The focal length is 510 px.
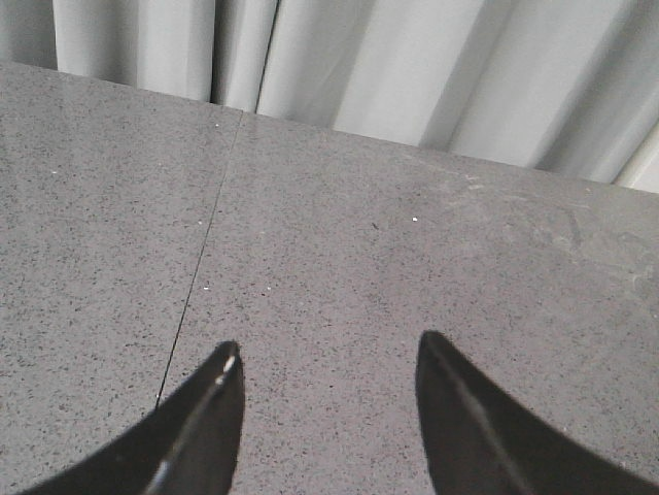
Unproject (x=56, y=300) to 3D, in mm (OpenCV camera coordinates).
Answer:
(-203, 49, 384)

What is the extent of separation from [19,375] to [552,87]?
0.65m

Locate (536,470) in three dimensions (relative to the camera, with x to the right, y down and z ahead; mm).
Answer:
(26, 29, 64)

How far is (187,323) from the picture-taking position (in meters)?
0.40

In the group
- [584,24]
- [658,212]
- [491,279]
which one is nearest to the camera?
[491,279]

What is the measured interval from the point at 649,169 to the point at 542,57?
235 mm

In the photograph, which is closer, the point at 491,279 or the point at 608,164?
the point at 491,279

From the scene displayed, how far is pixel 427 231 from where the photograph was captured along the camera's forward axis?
1.819ft

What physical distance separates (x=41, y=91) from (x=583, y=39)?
640 mm

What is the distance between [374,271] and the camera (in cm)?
48.7

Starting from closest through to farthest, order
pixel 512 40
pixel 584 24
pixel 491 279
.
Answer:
pixel 491 279, pixel 584 24, pixel 512 40

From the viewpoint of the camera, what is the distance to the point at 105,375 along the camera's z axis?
13.70 inches

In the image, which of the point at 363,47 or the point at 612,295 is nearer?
the point at 612,295

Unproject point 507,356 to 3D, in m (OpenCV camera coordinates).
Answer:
(0.157, 0.105, 0.444)

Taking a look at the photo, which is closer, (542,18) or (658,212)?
(542,18)

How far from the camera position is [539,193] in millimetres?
671

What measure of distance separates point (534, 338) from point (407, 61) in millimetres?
368

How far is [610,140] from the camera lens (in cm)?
71.0

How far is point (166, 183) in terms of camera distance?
0.51m

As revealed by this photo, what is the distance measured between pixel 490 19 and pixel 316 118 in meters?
0.25

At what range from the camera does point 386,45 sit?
0.64 m

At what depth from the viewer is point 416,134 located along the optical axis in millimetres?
688

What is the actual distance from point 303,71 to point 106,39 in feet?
0.78
